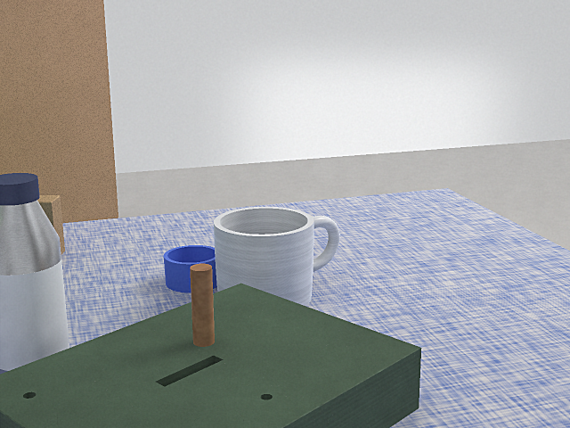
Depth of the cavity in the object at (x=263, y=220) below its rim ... 0.057 m
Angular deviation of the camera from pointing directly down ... 73°
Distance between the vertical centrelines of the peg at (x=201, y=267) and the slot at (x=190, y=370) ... 0.037 m
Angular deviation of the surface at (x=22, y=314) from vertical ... 0°
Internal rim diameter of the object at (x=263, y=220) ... 0.070 m
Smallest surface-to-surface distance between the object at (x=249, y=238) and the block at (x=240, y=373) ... 0.033 m
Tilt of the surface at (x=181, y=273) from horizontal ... 88°
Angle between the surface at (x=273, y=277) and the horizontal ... 88°
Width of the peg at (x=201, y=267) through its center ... 0.013 m
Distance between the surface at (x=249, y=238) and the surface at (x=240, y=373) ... 0.171 m
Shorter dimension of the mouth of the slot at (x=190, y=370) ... 0.008 m
